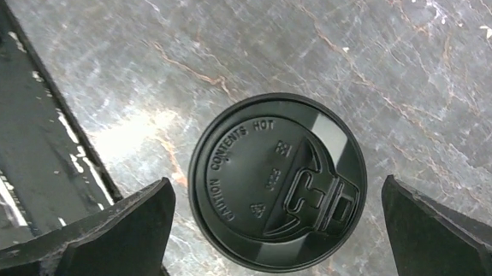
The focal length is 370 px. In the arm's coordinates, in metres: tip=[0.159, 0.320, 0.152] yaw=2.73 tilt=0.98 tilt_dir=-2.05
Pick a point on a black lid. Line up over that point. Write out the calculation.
Black lid: pixel (276, 182)
Spot straight below the gripper: (272, 186)
Error right in the image ≈ 0.001 m
Error up in the image ≈ 0.002 m
Image right, in the arm's axes = (cos(yaw), sin(yaw)) = (cos(2.73), sin(2.73)) = (-0.916, 0.400)
Image up, in the arm's axes = (-sin(yaw), cos(yaw)) = (-0.400, -0.916)
Move = error right × image right + error up × image up = 0.001 × (-0.916, 0.400) + 0.002 × (-0.400, -0.916) = (-0.002, -0.001) m
New position = tip + move = (0.159, 0.320) + (-0.002, -0.001) = (0.157, 0.319) m
Length of the move = √((-0.002)² + (-0.001)²) = 0.002 m
Lined up before moving (within 0.02 m)? 0.002 < 0.02, so yes
